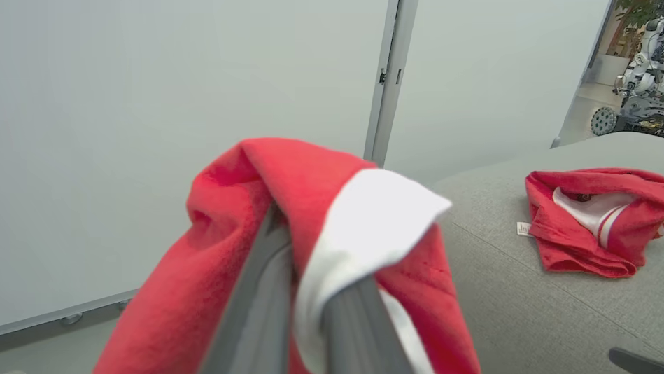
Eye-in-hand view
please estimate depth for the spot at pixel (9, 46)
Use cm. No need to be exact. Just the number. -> 37
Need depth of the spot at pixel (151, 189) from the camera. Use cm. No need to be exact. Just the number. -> 57
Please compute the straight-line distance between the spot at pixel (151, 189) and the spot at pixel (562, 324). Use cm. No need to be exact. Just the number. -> 62
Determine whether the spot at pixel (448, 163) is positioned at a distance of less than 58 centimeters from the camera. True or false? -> false
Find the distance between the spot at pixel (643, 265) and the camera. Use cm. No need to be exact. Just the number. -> 44
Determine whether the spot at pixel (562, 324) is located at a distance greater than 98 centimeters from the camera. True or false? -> false
